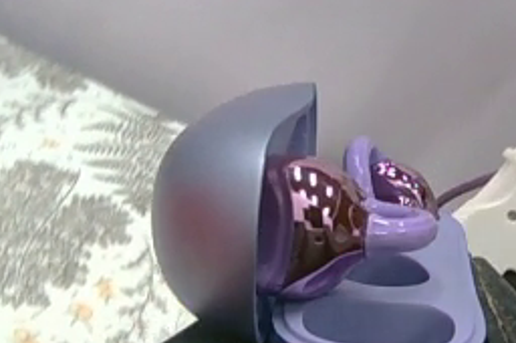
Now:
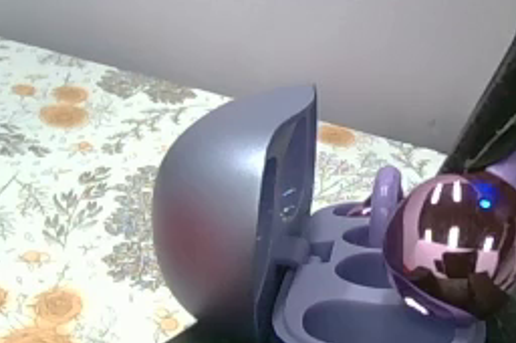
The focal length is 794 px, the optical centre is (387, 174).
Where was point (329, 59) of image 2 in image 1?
[233, 78]
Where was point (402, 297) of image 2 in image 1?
moved
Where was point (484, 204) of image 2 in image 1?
moved
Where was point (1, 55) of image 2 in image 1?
out of view
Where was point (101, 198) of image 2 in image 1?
out of view
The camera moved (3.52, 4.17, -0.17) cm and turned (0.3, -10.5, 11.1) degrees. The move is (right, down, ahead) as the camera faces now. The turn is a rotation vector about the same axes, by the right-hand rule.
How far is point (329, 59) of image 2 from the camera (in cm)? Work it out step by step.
Same point in image 1: (233, 78)
Lens distortion: small
Corrected for the turn = (233, 78) rotated by (-0.3, 10.5, -11.1) degrees = (365, 101)
Shift in y = 101 - 59 = 42 px
Pixels from centre = 101 - 174 = -73 px
Depth = (focal length * move down - pixels from centre * move ahead) / shift = (794 * 4.17 - (-73) * (-0.17)) / 42 = (3310.98 - 12.41) / 42 = 3298.57 / 42 = 78.5 cm
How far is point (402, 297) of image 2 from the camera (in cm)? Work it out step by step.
Same point in image 1: it moved, so can't triangulate
Depth ~ 10.1 cm
